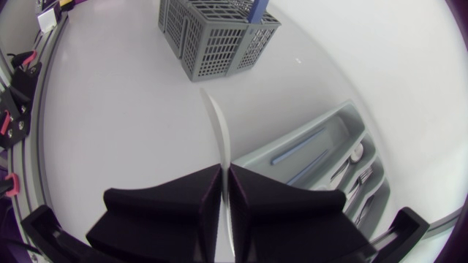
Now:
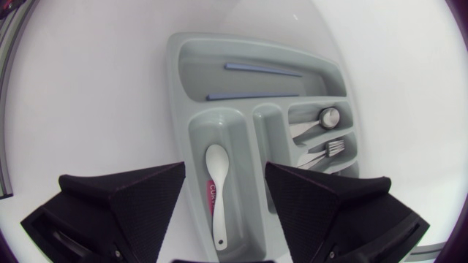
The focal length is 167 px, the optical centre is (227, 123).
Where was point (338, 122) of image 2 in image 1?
[362, 152]
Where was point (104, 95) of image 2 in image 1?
hidden
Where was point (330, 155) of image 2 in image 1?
[363, 182]
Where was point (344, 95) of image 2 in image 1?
[363, 128]
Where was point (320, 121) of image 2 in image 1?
[349, 161]
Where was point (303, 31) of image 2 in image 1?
[309, 74]
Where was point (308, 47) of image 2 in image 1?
[319, 89]
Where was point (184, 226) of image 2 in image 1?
out of view
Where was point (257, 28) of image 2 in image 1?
[278, 101]
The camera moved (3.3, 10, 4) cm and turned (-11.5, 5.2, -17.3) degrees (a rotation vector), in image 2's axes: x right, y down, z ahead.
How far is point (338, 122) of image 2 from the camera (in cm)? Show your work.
Match in image 1: (362, 152)
Lens distortion: too large to triangulate
Estimated depth ≈ 30.6 cm
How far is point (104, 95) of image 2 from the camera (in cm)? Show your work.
Match in image 1: hidden, so can't triangulate
Estimated depth ≈ 13.8 cm
